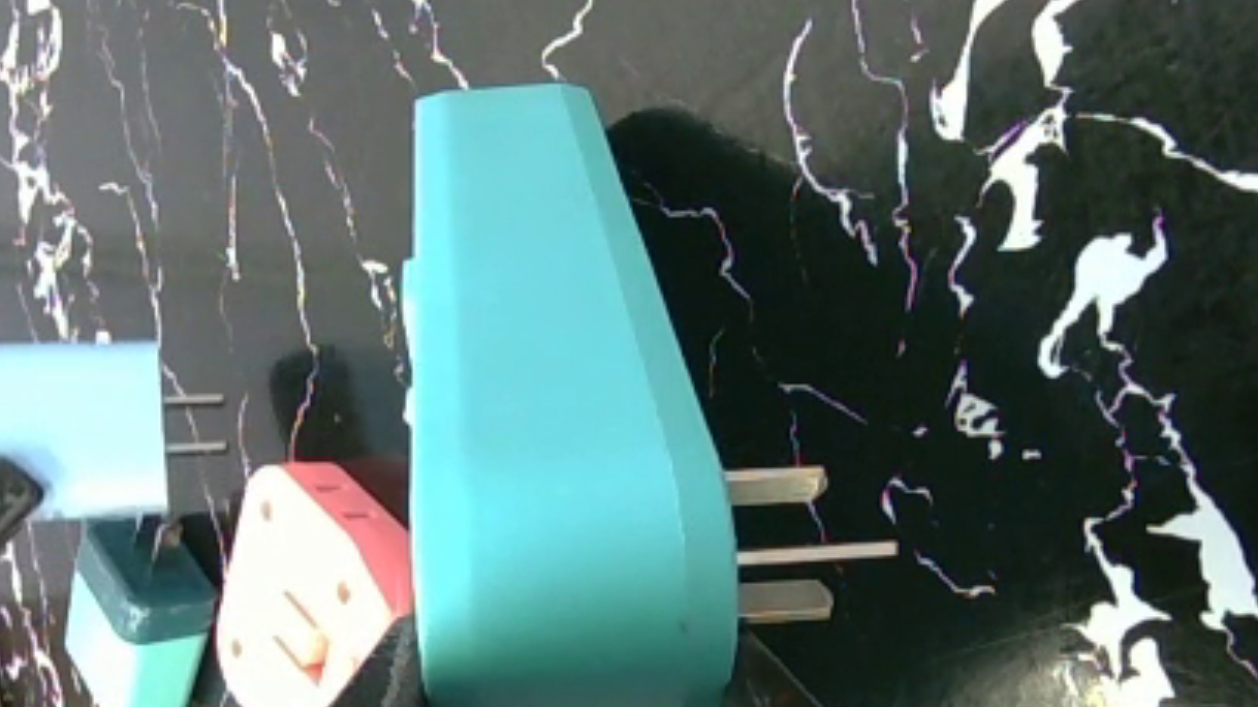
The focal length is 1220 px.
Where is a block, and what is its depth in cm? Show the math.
Position in the image: (571, 525)
Edge pixels: (415, 530), (730, 513)
Size in the image = √((730 - 415)² + (530 - 513)²) = 315 px
Real size ≈ 3.1 cm
Depth = focal length × real size / size in the image = 1220 × 3.1 / 315 = 12.0 cm
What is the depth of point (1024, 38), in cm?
16.5
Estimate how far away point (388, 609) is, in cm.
25.8
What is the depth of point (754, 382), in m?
0.203
